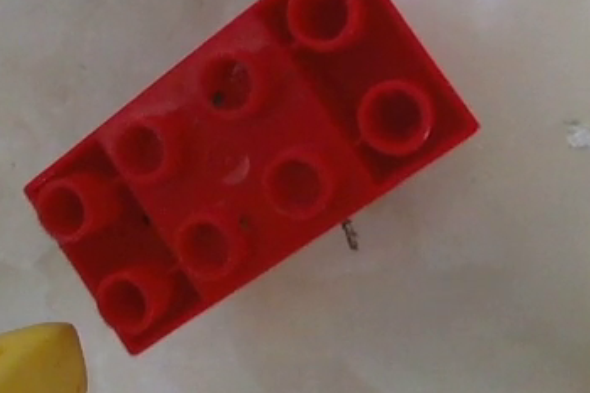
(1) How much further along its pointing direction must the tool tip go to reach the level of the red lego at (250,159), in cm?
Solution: approximately 1.0cm
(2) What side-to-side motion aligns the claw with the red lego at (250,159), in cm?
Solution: 1.3cm left
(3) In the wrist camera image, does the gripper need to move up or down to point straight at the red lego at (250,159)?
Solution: up
